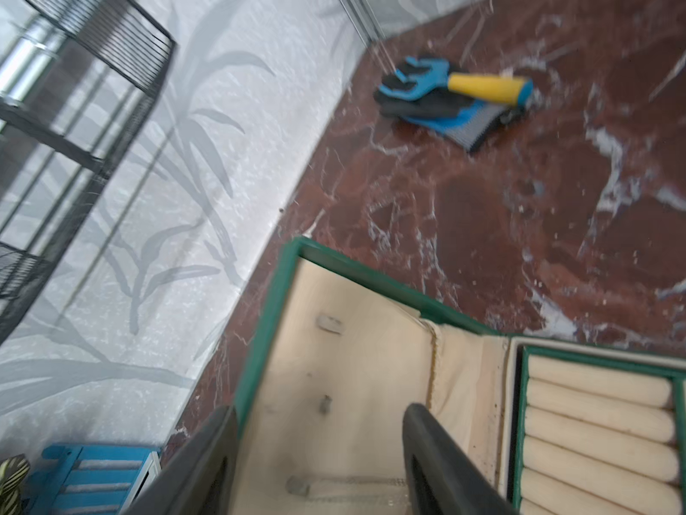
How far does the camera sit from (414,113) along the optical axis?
430mm

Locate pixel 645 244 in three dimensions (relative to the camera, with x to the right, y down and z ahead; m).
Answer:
(0.233, -0.010, 0.245)

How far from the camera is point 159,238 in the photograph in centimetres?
46.4

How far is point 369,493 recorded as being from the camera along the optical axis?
0.555 feet

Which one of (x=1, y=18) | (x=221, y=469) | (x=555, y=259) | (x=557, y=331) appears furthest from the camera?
(x=1, y=18)

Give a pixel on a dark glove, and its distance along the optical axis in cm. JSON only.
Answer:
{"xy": [428, 104], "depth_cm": 42.0}

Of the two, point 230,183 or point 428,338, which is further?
point 230,183

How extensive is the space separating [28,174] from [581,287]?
61.9 cm

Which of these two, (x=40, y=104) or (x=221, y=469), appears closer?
(x=221, y=469)

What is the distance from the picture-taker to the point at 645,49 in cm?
30.6

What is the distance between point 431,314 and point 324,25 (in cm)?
64.9

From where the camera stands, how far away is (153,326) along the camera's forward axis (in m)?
0.480

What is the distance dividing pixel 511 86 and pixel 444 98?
88 millimetres

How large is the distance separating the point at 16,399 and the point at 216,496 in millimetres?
533

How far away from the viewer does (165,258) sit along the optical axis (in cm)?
47.6

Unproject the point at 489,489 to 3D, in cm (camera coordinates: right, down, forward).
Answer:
(3.1, 4.7, 6.5)

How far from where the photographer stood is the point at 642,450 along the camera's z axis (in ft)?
0.543

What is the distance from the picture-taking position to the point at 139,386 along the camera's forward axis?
47.9 centimetres
